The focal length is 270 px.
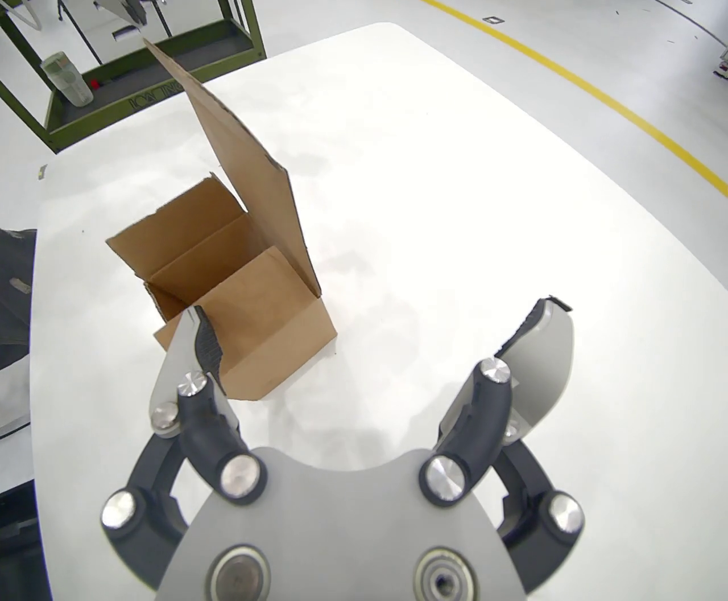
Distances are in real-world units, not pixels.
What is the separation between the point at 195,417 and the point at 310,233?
0.711 ft

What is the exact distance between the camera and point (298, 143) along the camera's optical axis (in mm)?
325

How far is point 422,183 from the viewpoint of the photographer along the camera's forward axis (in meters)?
0.280

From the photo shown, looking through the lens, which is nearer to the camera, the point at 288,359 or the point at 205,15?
the point at 288,359

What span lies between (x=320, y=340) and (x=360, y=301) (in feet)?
0.164

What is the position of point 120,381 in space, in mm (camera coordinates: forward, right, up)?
(230, -196, -76)

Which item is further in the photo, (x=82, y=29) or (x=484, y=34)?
(x=484, y=34)

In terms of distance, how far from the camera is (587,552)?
0.492 ft

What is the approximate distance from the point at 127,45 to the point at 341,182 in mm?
1887

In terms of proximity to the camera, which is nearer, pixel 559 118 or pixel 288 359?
pixel 288 359

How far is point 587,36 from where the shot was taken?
1.559 m

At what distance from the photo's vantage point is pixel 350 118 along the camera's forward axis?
334mm

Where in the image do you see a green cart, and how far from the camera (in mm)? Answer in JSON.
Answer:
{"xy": [143, 74], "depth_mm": 831}

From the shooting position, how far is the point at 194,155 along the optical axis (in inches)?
13.21

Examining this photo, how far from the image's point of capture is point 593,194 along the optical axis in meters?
0.253

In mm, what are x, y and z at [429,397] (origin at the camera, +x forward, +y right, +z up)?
(199, 58, -78)

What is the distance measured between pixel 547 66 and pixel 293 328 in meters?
2.178

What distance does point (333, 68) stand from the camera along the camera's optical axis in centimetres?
38.5
